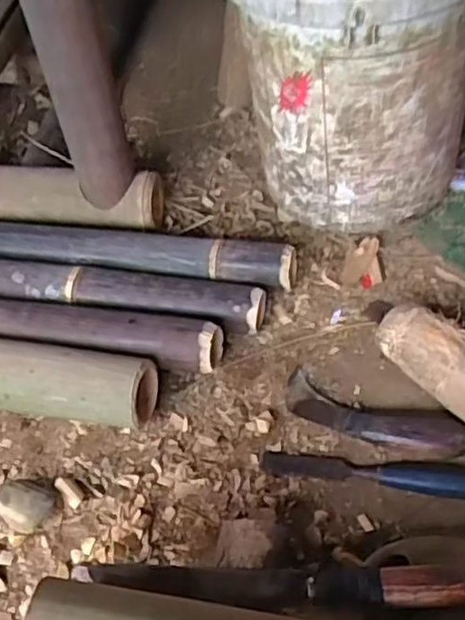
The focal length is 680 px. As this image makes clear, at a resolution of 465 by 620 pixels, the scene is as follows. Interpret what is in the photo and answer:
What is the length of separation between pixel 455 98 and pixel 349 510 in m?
0.490

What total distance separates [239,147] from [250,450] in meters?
0.539

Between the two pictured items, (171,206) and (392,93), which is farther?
(171,206)

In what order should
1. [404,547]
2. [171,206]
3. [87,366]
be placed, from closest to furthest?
[404,547] → [87,366] → [171,206]

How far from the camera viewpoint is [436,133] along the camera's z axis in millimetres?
846

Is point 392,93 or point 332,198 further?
point 332,198

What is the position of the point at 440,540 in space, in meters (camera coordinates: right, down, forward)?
(0.204, 0.226, 0.641)

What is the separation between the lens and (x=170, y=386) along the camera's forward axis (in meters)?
0.826

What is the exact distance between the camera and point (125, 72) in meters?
1.247

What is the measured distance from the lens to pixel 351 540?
0.676m

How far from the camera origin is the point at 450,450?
0.697 meters

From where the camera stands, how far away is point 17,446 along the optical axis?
78.2 cm

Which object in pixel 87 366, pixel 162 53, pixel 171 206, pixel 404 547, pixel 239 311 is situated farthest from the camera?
pixel 162 53

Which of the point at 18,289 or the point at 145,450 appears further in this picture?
the point at 18,289

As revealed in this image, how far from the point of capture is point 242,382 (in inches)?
32.34

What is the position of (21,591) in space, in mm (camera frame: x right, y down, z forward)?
(-219, 292, 672)

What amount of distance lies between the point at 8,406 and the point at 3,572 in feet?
0.614

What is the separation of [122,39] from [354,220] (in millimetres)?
555

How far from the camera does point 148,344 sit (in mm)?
793

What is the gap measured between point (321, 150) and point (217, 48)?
0.447m

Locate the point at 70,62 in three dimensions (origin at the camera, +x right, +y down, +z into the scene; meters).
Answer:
(-0.174, -0.260, 0.778)

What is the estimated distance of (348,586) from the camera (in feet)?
1.866

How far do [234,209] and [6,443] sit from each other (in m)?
0.451
